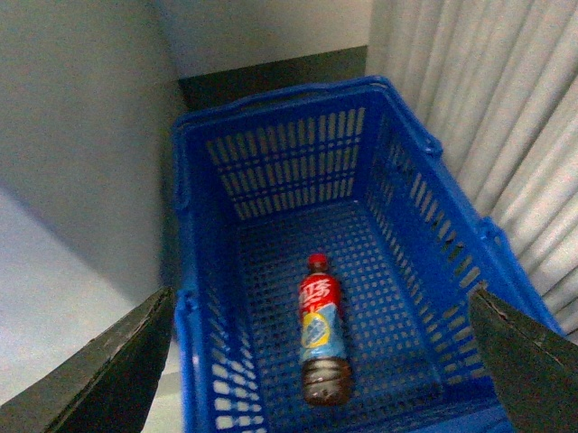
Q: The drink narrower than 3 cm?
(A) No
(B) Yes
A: (A)
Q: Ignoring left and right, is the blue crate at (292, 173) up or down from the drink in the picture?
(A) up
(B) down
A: (A)
